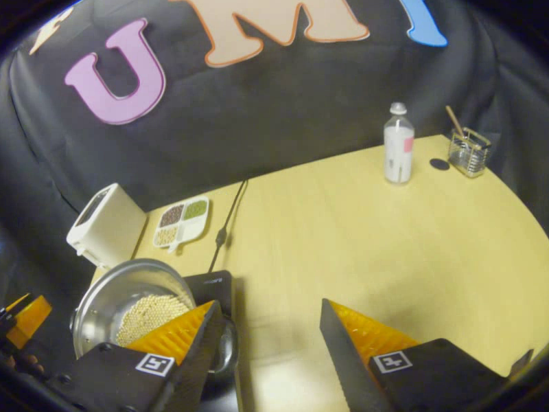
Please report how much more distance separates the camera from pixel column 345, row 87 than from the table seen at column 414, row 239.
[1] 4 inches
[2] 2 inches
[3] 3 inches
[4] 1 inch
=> [1]
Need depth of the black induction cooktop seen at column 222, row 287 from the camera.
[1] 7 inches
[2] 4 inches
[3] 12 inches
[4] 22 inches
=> [3]
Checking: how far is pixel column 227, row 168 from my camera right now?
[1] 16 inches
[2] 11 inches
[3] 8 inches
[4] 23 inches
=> [4]
